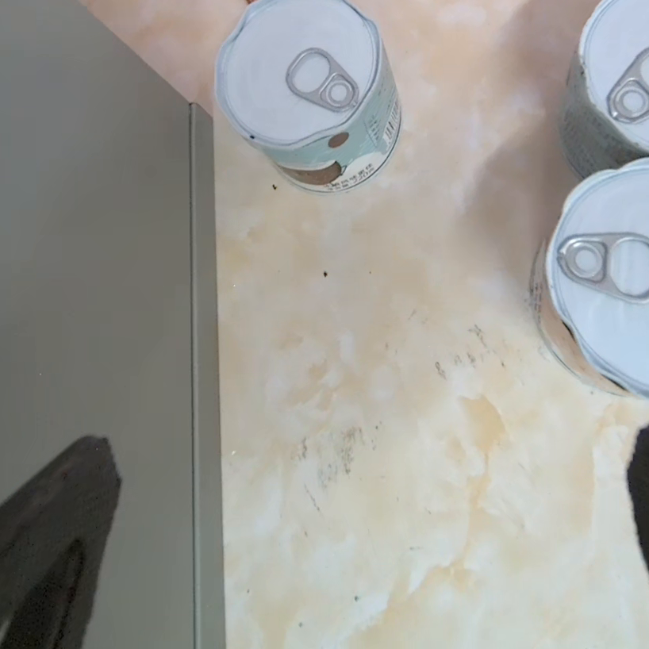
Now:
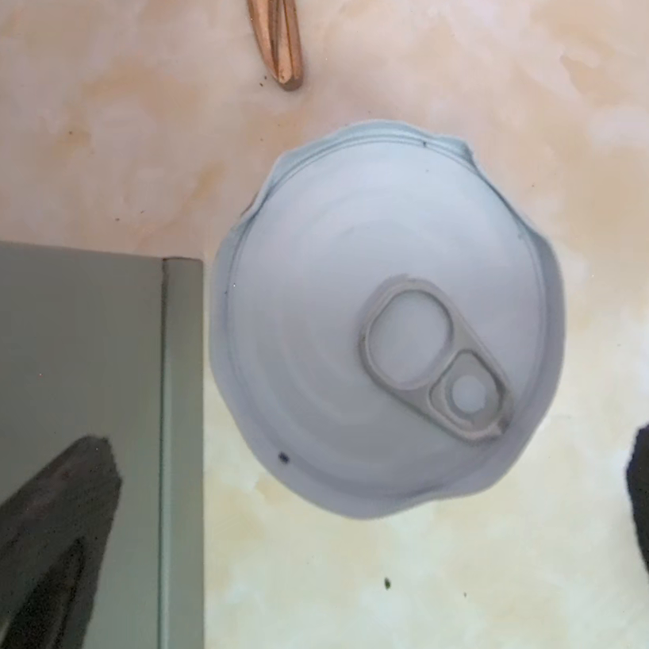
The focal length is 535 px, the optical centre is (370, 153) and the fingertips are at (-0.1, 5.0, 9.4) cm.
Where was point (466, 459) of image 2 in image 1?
[339, 120]
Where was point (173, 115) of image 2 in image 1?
[193, 39]
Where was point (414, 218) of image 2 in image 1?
[315, 23]
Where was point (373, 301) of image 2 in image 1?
[295, 61]
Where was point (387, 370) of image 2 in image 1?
[300, 88]
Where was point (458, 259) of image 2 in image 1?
[335, 38]
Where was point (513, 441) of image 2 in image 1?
[362, 113]
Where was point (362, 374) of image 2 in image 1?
[287, 90]
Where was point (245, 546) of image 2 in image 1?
[241, 268]
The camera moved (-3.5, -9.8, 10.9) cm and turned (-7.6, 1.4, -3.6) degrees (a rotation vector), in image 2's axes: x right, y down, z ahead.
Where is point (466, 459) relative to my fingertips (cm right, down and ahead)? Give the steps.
Match in image 1: (339, 120)
Lens distortion: small
With the camera's turn undone = (339, 120) rotated by (7.6, -1.4, 3.6) degrees = (330, 45)
Shift in y = 45 - 459 = -414 px
Pixels from centre = 45 - 153 = -108 px
Depth = (focal length * move down - pixels from centre * move ahead) / shift = (535 * (-9.8) - (-108) * 10.9) / (-414) = (-5243 - (-1177.2)) / (-414) = -4065.8 / (-414) = 9.8 cm
Right of the camera ~ 1.8 cm
Down from the camera ~ 5.3 cm
Offset = (right, down, depth) - fingertips = (1.8, 5.3, 9.8) - (-0.1, 5.0, 9.4) = (1.9, 0.3, 0.4) cm
Would the fingertips close on that exact spot? yes
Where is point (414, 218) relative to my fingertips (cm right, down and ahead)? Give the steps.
Match in image 1: (315, 23)
Lens distortion: small, but non-square pixels can throw off triangulation
Depth ~ 11.5 cm
Right of the camera = (x - centre x) * depth / focal length = (414 - 370) * 11.5 / 535 = 0.9 cm
Down from the camera = (y - centre y) * depth / focal length = (218 - 153) * 11.5 / 535 = 1.4 cm
Offset = (right, down, depth) - fingertips = (0.9, 1.4, 11.5) - (-0.1, 5.0, 9.4) = (1.0, -3.6, 2.1) cm
Would the fingertips close on that exact spot? no
